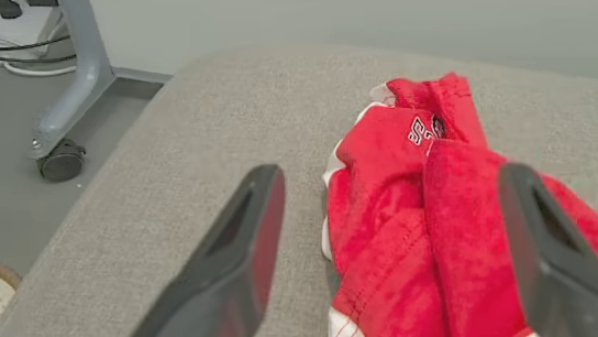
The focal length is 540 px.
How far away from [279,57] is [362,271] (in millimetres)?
265

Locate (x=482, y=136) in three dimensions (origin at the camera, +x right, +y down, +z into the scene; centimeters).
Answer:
(11.7, -1.9, 33.5)

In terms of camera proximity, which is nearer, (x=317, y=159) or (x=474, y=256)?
(x=474, y=256)

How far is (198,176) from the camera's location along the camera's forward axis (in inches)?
14.77

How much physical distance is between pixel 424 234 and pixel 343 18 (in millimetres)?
535

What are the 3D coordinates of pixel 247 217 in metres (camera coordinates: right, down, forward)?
(-0.008, 0.008, 0.095)

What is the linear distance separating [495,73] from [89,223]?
1.054 ft

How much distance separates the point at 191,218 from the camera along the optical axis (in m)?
0.347

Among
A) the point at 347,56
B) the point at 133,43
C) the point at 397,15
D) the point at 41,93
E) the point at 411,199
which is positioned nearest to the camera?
the point at 411,199

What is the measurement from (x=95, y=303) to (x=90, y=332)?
17mm

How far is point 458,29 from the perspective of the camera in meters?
0.709

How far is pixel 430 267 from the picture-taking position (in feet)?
0.849

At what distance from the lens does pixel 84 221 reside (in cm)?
36.2

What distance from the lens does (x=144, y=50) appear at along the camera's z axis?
0.892 meters

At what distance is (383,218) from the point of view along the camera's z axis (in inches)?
10.76

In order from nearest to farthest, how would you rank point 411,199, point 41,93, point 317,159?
point 411,199 < point 317,159 < point 41,93

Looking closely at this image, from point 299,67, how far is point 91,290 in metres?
0.232

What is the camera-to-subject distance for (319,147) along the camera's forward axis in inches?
14.95

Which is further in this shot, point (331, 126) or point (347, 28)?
point (347, 28)

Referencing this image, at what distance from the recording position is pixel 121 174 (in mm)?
387

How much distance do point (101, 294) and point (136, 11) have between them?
24.24 inches

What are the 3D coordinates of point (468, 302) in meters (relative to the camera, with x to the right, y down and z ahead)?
(0.075, 0.060, 0.240)

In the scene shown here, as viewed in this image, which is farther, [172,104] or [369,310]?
[172,104]
